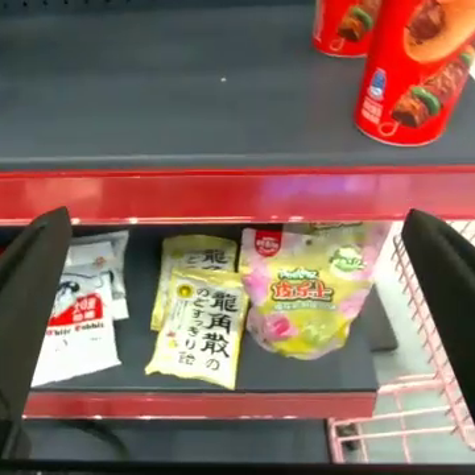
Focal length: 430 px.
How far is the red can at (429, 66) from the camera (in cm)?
28.5
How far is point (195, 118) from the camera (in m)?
0.346
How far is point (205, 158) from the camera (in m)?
0.310
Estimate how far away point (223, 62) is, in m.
0.407
